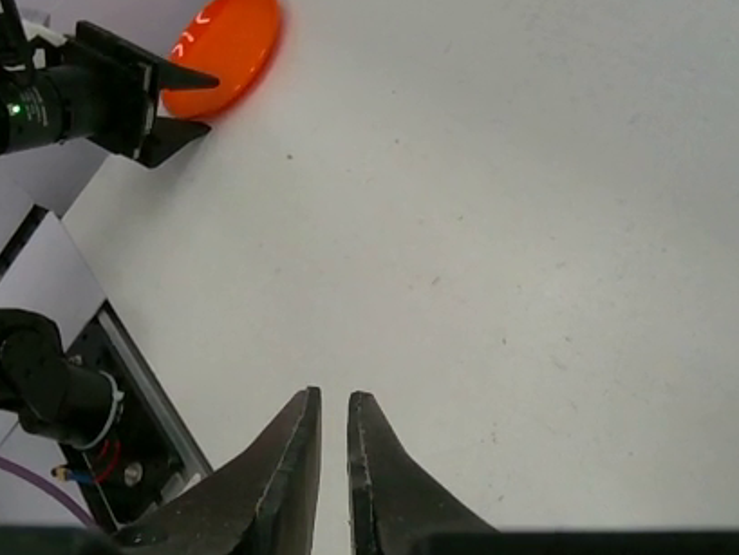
the spot at pixel x=28, y=226 depth estimate - 31.5 inches
the spot at pixel x=69, y=284 depth estimate - 28.0 inches
depth of the spot at pixel x=644, y=322 - 14.5 inches
